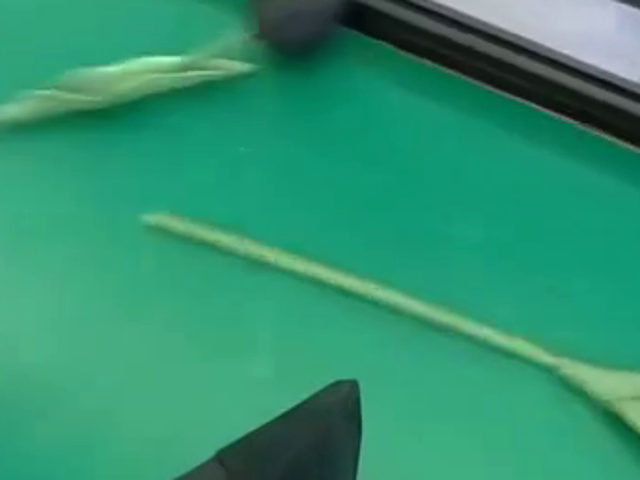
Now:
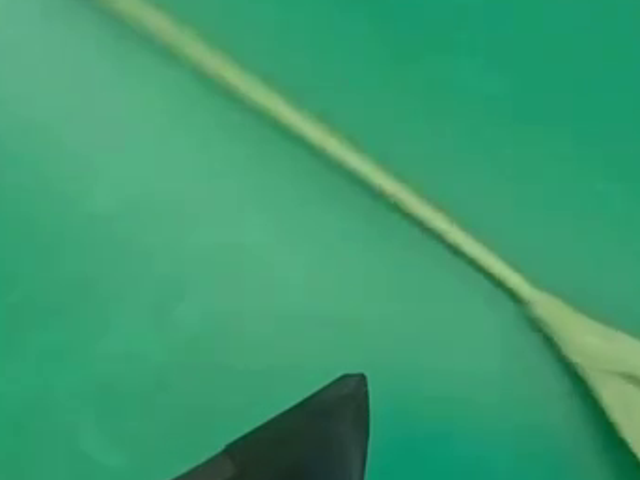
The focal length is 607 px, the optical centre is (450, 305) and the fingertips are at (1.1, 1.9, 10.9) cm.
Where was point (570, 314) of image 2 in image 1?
[588, 369]
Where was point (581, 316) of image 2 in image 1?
[596, 368]
